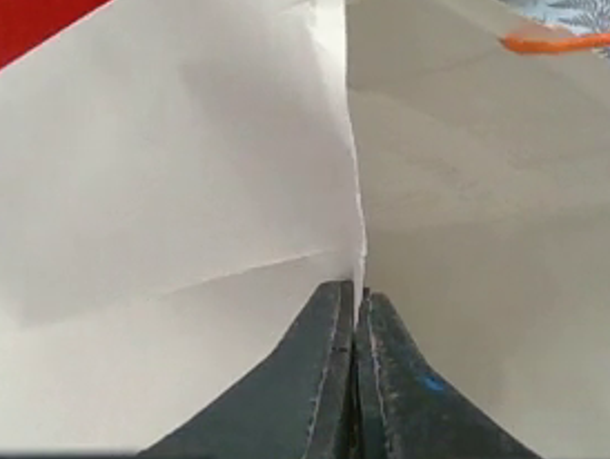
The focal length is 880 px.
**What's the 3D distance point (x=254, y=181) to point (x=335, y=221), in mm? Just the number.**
22

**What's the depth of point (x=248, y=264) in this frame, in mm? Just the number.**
170

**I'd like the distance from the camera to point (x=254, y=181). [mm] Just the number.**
164

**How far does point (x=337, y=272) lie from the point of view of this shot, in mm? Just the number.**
150

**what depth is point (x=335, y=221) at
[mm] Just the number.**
149

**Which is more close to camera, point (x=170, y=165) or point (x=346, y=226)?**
point (x=346, y=226)

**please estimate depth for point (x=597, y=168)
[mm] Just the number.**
259

